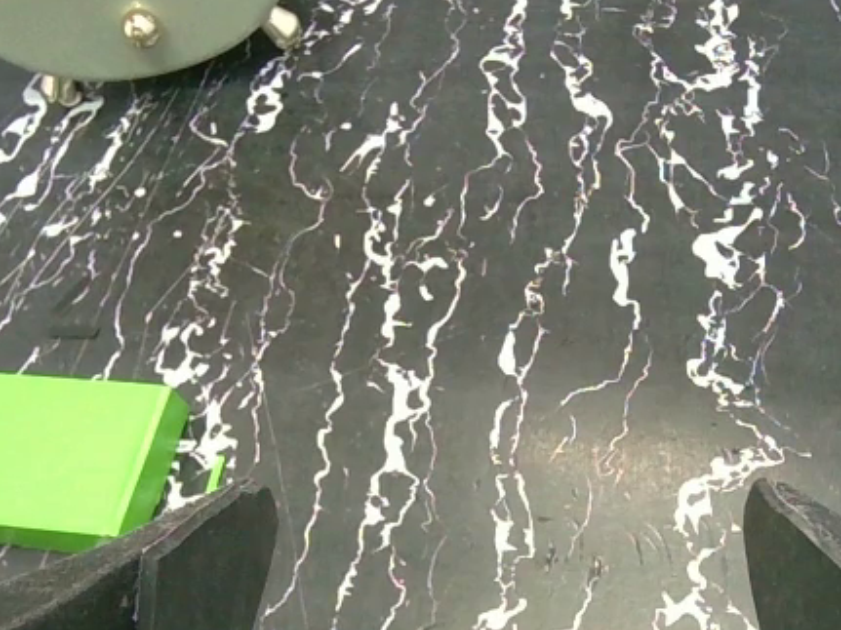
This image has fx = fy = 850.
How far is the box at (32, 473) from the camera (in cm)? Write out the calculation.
True span ≈ 8.7 cm
Opposite edges: (25, 547), (42, 378)
Apparent span = √((42 − 25)² + (547 − 378)²) = 170 px
Distance = focal length × true span / apparent span = 850 × 8.7 / 170 = 43.5 cm
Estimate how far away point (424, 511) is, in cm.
41.2
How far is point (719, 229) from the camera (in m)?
0.480
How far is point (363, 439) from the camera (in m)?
0.434
